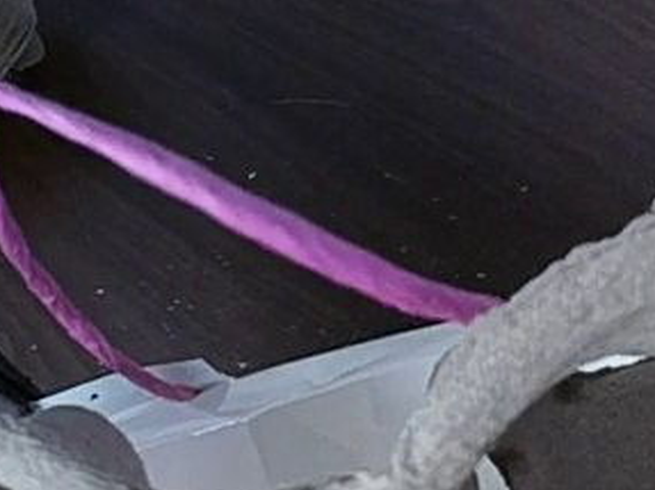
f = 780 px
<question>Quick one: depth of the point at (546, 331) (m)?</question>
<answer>0.06 m</answer>
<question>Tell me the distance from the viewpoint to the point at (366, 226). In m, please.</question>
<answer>0.46 m</answer>
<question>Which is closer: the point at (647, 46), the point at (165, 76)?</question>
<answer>the point at (647, 46)</answer>
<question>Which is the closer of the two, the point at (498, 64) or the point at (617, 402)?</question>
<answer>the point at (617, 402)</answer>
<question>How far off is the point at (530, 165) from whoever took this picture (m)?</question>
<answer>0.45 m</answer>
